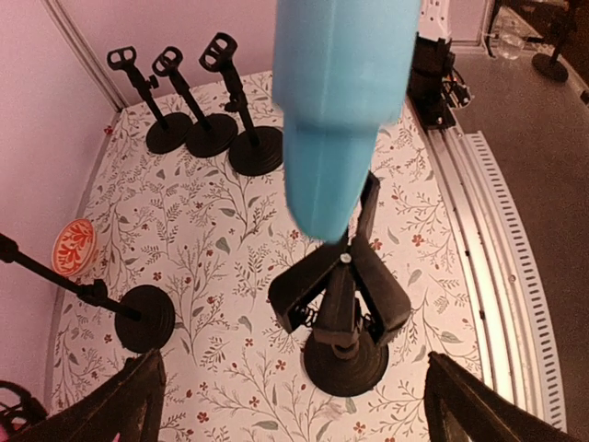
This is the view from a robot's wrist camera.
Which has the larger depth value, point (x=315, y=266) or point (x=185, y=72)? Point (x=185, y=72), by depth.
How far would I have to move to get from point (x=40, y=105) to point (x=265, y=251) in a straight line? The distance is about 58.5cm.
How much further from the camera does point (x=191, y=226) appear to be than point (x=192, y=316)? That's about 7.8cm.
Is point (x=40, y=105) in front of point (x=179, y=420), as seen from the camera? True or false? False
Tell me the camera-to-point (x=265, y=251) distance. 46.9cm or so.
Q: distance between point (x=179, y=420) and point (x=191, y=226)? approx 31.2cm
